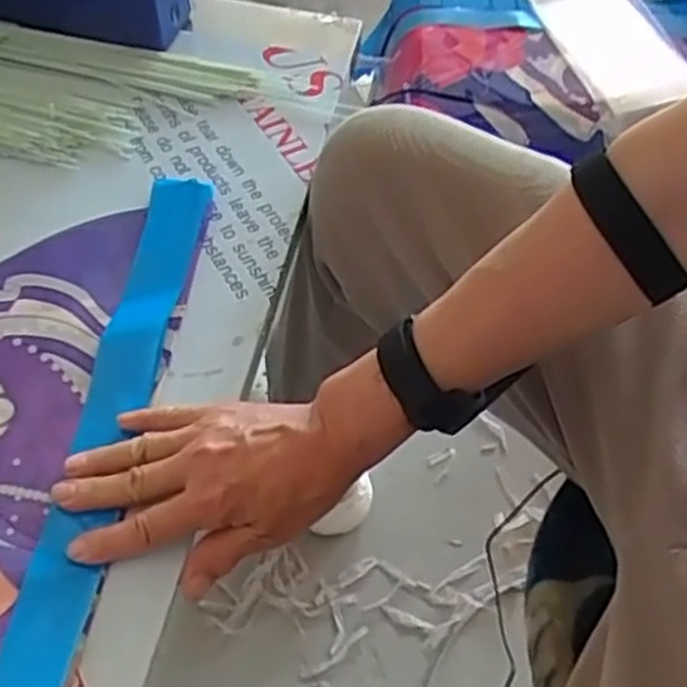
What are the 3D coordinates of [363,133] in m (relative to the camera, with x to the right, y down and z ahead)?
(0.014, -0.149, 0.595)

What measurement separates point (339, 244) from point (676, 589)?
29.6cm

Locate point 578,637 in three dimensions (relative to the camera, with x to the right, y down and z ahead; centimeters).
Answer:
(13.6, 17.1, 50.5)

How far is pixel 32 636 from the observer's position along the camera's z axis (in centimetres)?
46.7

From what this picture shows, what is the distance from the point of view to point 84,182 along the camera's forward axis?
643 millimetres

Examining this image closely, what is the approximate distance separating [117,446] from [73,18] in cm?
40.2

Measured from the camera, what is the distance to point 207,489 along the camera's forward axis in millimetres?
470

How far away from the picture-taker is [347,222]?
55.7 centimetres

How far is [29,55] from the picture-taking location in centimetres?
71.4

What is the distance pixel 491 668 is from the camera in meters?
0.92

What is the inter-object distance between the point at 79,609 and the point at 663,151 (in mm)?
386

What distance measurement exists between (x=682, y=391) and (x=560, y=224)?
0.410 ft

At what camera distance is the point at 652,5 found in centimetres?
81.9

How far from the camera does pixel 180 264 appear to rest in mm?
605

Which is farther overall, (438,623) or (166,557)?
(438,623)

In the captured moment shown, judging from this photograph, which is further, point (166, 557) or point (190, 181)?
point (190, 181)

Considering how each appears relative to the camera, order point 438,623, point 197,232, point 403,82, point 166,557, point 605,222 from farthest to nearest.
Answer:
1. point 438,623
2. point 403,82
3. point 197,232
4. point 166,557
5. point 605,222

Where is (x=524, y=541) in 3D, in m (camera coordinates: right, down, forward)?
(0.208, 0.229, 0.995)

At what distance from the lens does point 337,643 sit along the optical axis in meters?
0.93

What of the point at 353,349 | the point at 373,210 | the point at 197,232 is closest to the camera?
the point at 373,210

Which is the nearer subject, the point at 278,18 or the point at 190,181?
the point at 190,181

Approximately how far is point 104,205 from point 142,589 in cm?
29.3

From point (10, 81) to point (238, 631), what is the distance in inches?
23.57
